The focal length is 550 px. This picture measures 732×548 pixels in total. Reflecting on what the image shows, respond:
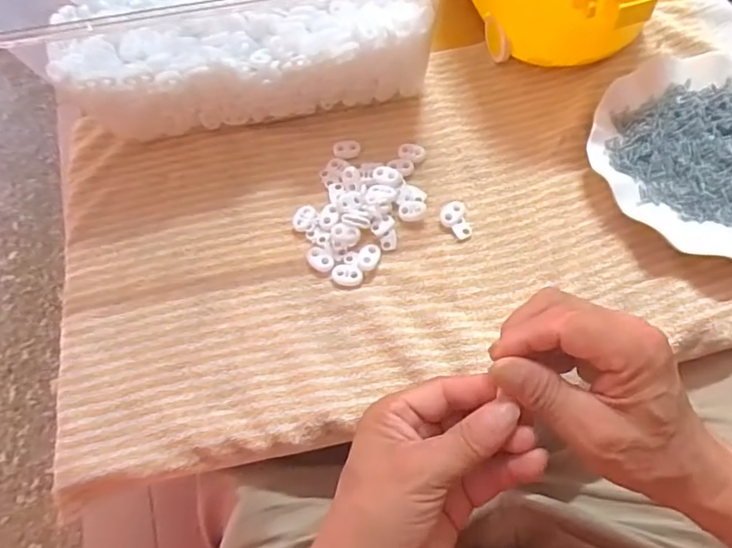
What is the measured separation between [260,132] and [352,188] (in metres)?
0.10

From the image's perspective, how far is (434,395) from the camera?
0.988ft

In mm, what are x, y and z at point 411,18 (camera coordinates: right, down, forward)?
(32, -182, 379)

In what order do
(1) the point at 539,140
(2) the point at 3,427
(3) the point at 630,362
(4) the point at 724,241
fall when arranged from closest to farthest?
1. (3) the point at 630,362
2. (4) the point at 724,241
3. (1) the point at 539,140
4. (2) the point at 3,427

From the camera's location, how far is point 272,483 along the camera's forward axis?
1.237 feet

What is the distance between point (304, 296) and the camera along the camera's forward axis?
405 mm

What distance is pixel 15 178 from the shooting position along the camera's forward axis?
1.12 meters

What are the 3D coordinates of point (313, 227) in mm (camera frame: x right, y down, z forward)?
(-40, -36, 421)

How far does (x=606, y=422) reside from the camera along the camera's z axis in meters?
0.26

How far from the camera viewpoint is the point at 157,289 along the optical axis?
42.2cm

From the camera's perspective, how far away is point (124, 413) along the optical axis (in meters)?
0.38

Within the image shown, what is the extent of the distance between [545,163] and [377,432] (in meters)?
0.26

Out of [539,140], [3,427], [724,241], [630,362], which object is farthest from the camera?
[3,427]

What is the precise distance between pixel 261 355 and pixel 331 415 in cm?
6.5

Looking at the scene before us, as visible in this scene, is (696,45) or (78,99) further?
(696,45)

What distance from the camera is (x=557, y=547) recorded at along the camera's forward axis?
0.37 meters

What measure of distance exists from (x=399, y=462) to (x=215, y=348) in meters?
0.17

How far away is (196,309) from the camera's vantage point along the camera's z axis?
0.40 m

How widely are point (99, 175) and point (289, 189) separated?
0.16m

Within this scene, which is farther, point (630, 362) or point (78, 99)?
point (78, 99)

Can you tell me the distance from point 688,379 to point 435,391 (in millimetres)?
198

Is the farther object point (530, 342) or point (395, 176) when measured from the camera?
point (395, 176)

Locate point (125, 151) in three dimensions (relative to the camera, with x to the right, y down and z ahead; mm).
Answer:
(-198, -103, 466)
